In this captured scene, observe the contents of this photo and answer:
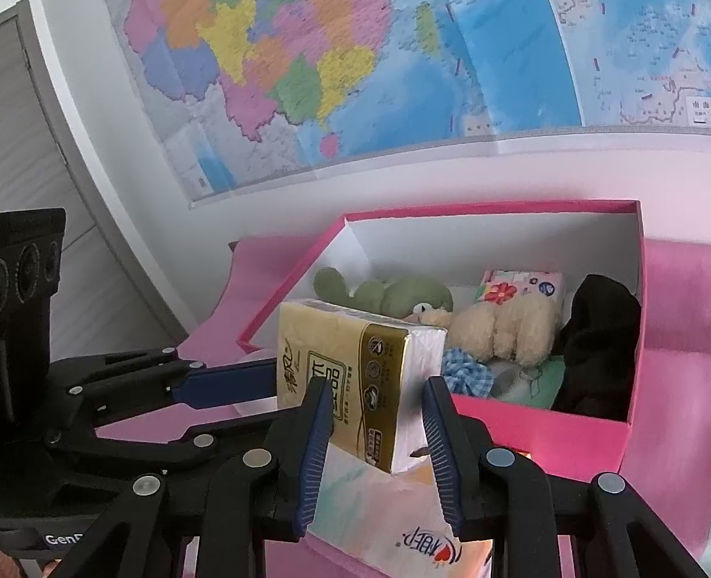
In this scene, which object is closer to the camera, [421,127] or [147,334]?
[421,127]

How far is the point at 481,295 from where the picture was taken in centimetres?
30.3

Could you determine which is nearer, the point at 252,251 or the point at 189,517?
the point at 189,517

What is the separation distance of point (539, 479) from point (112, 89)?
1090 millimetres

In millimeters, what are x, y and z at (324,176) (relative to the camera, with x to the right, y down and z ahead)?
(-39, -139, 449)

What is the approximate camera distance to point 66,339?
1.121 m

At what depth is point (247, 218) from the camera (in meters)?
0.645

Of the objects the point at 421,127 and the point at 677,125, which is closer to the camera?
the point at 677,125

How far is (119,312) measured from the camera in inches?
50.06

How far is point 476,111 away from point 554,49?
8.9cm

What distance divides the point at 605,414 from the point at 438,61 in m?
0.284

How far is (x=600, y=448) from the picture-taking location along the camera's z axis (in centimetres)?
13.3

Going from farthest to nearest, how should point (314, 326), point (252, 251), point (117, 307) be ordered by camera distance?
point (117, 307)
point (252, 251)
point (314, 326)

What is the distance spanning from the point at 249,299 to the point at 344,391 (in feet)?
1.571

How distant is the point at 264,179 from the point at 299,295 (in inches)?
10.62

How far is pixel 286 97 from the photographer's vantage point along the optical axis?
39.8cm

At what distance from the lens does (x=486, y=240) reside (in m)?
0.308

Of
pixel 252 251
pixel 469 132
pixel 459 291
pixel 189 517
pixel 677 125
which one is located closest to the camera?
pixel 189 517

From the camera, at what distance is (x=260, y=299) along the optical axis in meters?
0.561

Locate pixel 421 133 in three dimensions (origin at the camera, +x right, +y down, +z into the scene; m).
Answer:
(0.060, -0.145, 0.326)

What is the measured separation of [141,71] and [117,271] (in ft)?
3.021

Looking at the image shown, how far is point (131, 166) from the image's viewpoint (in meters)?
0.925

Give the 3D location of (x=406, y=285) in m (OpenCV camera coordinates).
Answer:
(0.043, -0.003, 0.314)
